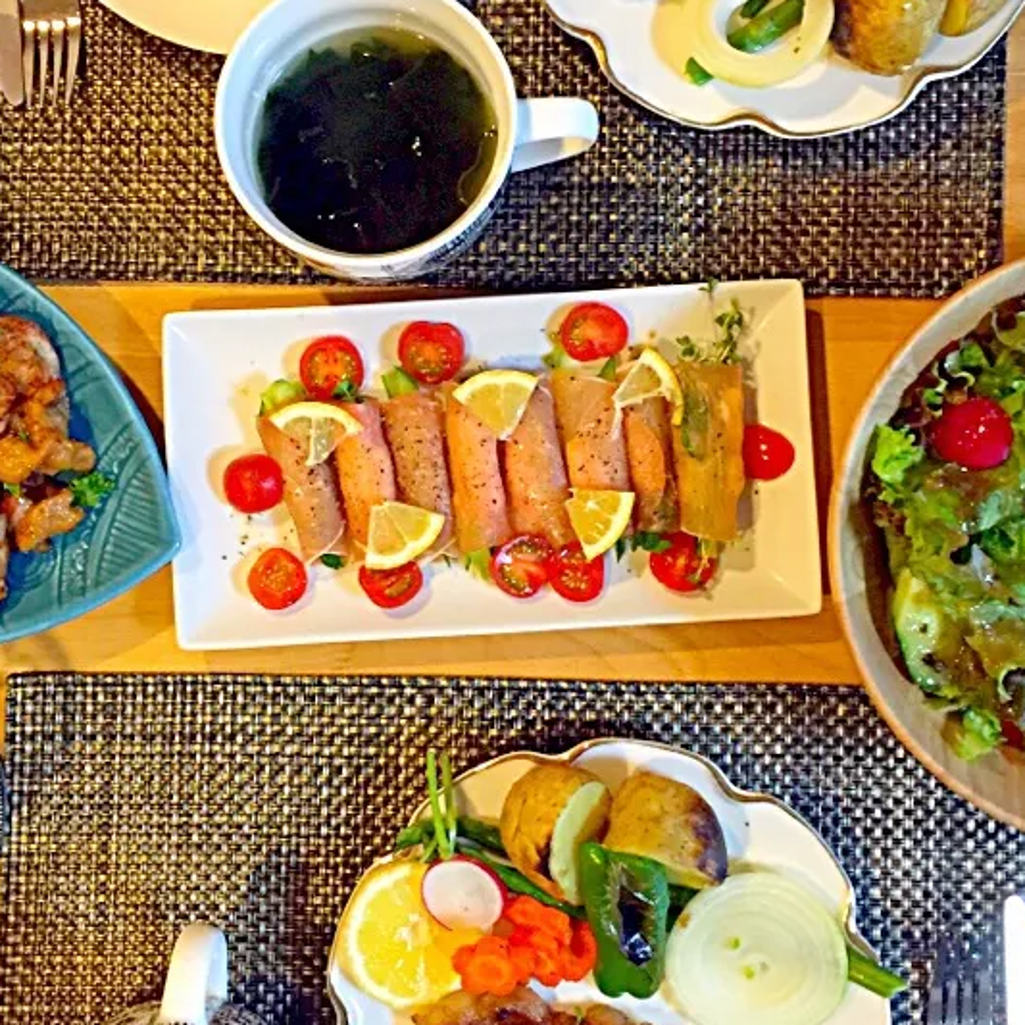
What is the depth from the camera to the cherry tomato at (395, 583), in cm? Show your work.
Edges: (358, 580), (423, 580)
Physical span across the view ~ 2.8 cm
Span in the image = 423 - 358 = 65 px
Focal length ~ 1400 px
Depth = focal length * physical span / span in the image = 1400 * 2.8 / 65 = 60.3 cm
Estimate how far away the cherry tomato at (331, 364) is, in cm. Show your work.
Edges: (298, 369), (364, 369)
Physical span across the view ~ 2.9 cm
Span in the image = 364 - 298 = 66 px
Depth = focal length * physical span / span in the image = 1400 * 2.9 / 66 = 61.5 cm
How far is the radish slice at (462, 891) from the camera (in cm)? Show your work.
Edges: (421, 895), (502, 895)
Physical span across the view ~ 3.4 cm
Span in the image = 502 - 421 = 81 px
Depth = focal length * physical span / span in the image = 1400 * 3.4 / 81 = 58.8 cm
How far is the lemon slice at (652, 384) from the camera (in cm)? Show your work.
Edges: (645, 346), (678, 421)
Physical span across the view ~ 3.5 cm
Span in the image = sqrt((678 - 645)**2 + (421 - 346)**2) = 82 px
Depth = focal length * physical span / span in the image = 1400 * 3.5 / 82 = 59.8 cm
